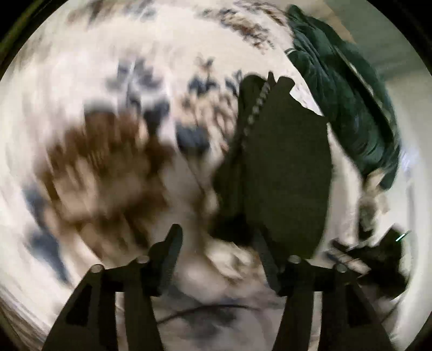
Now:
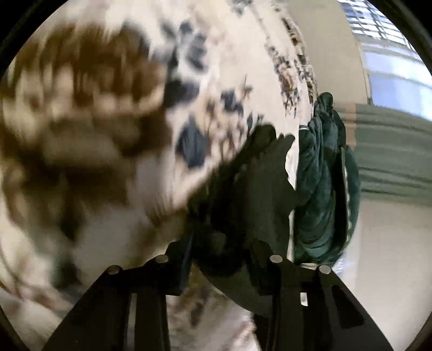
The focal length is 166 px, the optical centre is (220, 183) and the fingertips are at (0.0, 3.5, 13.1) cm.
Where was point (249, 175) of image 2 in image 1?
[254, 136]
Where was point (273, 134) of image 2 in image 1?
[258, 80]
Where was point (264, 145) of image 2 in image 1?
[255, 97]
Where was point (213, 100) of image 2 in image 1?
[184, 96]
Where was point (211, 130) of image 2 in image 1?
[199, 119]
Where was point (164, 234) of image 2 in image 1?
[206, 211]
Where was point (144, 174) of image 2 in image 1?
[170, 182]
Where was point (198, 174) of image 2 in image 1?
[210, 156]
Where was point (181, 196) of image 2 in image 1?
[206, 179]
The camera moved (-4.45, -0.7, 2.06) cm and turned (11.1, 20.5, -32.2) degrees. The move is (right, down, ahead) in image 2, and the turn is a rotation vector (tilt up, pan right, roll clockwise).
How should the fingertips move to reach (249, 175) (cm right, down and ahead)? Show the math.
In image 1: (254, 136)
Lens distortion: small
Without the rotation = (254, 136) rotated by (-11.1, -20.5, 32.2) degrees = (207, 177)
Disparity in x = 207 - 249 = -42 px
Pixels from centre = 207 - 220 = -13 px
Depth = (focal length * move right - pixels from centre * move ahead) / disparity = (166 * (-4.45) - (-13) * 2.06) / (-42) = (-738.7 - (-26.78)) / (-42) = -711.92 / (-42) = 17.0 cm
Right of the camera = (x - centre x) * depth / focal length = (249 - 220) * 17.0 / 166 = 3.0 cm
Down from the camera = (y - centre y) * depth / focal length = (175 - 183) * 17.0 / 166 = -0.8 cm
From the fingertips = (right, down, depth) - fingertips = (3.0, -0.8, 17.0) - (0.0, 3.5, 13.1) = (3.0, -4.3, 3.9) cm
Between the fingers? no
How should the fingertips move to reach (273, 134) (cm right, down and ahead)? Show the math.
In image 1: (258, 80)
Lens distortion: too large to triangulate
Depth by eye ~ 25.2 cm
Right of the camera ~ 8.6 cm
Down from the camera ~ -8.0 cm
From the fingertips = (right, down, depth) - fingertips = (8.6, -8.0, 25.2) - (0.0, 3.5, 13.1) = (8.6, -11.5, 12.1) cm
Between the fingers? no
